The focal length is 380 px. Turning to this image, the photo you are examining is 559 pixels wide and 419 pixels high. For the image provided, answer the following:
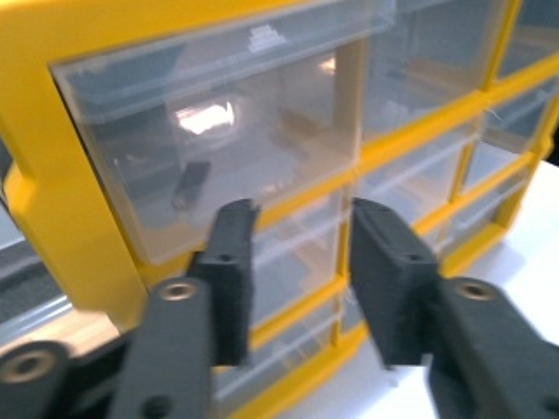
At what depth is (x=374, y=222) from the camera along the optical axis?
0.10 m

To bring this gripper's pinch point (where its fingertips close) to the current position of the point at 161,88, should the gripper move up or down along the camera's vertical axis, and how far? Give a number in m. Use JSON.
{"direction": "up", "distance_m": 0.042}

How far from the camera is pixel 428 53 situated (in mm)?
197

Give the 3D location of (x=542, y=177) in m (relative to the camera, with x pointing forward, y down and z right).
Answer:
(0.525, -0.044, 0.355)

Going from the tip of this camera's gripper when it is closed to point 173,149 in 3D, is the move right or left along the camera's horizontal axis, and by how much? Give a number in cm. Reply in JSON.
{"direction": "left", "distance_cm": 4.1}

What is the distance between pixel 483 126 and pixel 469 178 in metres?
0.06

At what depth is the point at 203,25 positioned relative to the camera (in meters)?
0.11

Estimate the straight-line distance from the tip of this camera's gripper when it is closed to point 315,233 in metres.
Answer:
0.09

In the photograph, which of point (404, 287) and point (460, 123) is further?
point (460, 123)

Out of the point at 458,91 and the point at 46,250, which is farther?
the point at 458,91

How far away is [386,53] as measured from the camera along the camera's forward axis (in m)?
0.17

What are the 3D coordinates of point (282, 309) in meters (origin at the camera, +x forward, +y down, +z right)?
(0.240, 0.064, 0.001)

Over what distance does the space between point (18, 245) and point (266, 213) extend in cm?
139.6

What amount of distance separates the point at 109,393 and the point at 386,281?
0.191 feet

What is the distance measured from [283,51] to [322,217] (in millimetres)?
96

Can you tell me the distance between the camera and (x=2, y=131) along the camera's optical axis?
9.1 cm

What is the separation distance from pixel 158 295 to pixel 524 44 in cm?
28.8

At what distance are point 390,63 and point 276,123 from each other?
0.07m

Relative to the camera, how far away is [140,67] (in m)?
0.10

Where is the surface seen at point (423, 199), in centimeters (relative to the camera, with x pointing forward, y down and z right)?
(28.3, -0.7, 10.6)

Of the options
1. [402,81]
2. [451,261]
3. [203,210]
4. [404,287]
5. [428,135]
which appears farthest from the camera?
[451,261]

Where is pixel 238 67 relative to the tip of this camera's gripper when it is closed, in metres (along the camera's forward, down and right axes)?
(0.004, -0.052, -0.017)

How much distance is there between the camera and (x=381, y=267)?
86 mm

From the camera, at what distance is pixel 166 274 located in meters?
0.15

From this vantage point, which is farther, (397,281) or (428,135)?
(428,135)

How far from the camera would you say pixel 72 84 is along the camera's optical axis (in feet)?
0.30

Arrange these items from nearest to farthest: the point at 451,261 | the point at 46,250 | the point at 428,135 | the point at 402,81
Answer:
the point at 46,250 → the point at 402,81 → the point at 428,135 → the point at 451,261
